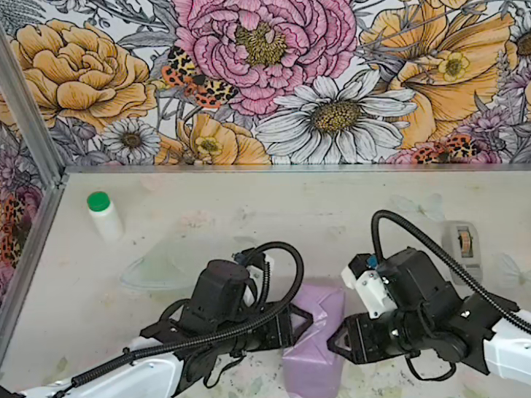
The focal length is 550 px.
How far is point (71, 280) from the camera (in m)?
1.060
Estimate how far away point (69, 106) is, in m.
1.157
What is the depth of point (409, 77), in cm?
111.2
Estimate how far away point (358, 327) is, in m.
0.731
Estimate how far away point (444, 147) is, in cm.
126.1
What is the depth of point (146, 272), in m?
1.069
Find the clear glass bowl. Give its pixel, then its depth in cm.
(172, 263), 108.5 cm
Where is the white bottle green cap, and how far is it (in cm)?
(103, 212), 105.7 cm
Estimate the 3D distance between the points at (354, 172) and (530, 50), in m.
0.437
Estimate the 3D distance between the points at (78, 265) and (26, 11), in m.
0.477
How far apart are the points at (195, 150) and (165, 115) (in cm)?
11.1
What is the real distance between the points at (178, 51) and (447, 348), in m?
0.761
